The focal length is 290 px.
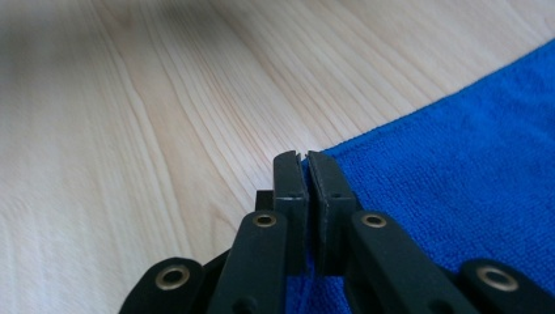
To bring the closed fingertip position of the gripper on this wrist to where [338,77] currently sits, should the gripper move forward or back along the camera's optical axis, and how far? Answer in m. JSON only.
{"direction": "forward", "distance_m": 0.044}

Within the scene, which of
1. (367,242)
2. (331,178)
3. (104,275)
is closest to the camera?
(367,242)

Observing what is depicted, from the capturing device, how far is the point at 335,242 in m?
0.076

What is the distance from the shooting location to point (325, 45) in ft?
0.555

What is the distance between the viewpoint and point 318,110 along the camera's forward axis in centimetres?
14.5

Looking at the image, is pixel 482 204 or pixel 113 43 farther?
pixel 113 43

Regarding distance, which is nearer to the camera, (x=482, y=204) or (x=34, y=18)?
(x=482, y=204)

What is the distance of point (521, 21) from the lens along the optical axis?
179mm

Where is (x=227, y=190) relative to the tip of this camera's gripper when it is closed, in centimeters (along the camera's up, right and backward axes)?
(-0.8, -3.0, -1.1)

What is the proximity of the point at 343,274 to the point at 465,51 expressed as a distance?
0.524 ft

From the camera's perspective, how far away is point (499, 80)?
0.145 metres

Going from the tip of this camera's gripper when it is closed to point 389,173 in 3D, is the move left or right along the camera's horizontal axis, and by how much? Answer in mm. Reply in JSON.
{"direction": "right", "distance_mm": 33}

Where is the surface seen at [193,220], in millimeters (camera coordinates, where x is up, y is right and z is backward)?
(-26, -34, -117)

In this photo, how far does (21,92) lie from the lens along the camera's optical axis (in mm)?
153

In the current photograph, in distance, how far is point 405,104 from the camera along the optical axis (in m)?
0.147

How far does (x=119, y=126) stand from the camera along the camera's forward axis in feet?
0.462

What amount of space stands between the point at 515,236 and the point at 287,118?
3.90 inches

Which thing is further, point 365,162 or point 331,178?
point 365,162

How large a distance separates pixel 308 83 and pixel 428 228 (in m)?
0.094

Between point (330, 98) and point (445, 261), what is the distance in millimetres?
91

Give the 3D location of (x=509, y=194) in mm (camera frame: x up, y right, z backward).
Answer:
(-13, 81, -98)

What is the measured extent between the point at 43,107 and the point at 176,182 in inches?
3.47

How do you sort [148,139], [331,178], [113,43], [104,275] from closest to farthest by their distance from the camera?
[331,178], [104,275], [148,139], [113,43]

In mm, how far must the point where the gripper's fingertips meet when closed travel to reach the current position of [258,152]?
28

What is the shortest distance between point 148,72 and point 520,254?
0.596 ft

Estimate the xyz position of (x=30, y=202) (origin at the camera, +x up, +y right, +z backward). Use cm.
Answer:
(-2.0, -10.6, -12.1)

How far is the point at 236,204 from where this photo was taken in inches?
4.72
